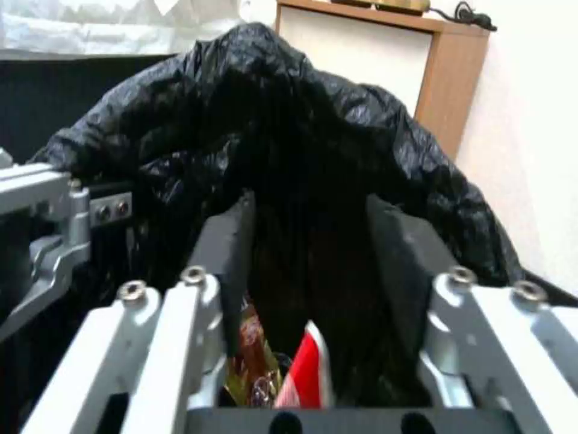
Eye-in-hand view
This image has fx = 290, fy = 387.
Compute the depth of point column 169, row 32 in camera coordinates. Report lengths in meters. 0.57 meters
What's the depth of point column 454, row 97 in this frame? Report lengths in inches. 25 inches
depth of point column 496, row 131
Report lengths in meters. 0.73 meters
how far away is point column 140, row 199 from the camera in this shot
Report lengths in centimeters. 12 centimeters
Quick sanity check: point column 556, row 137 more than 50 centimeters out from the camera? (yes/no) yes
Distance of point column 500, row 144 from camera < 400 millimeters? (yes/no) no
